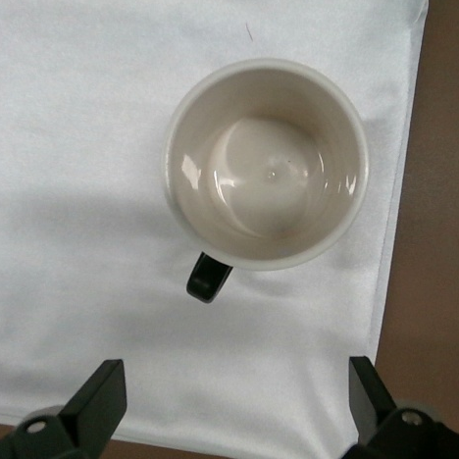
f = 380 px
Along the gripper's own axes, the cloth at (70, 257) is offset from the fingertips by 0.122 m left, 0.026 m up and 0.104 m forward.
Right now, the cup is 0.135 m from the gripper tips.
